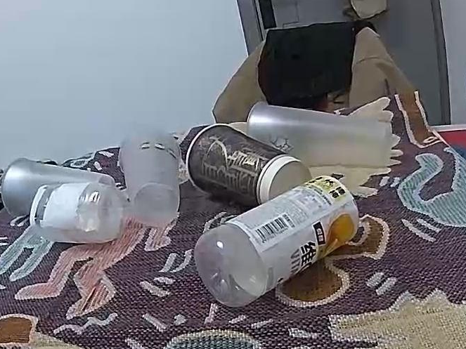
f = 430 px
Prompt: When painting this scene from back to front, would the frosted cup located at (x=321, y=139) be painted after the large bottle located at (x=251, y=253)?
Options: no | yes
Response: no

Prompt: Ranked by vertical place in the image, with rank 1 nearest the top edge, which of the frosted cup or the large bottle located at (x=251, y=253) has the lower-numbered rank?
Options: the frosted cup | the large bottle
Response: the frosted cup

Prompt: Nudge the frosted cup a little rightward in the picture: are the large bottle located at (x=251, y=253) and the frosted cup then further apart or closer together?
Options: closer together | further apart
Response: further apart

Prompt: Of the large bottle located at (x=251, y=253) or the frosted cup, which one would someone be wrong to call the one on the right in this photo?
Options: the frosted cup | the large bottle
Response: the large bottle

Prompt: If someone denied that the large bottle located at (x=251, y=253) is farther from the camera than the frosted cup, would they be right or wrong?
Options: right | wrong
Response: right

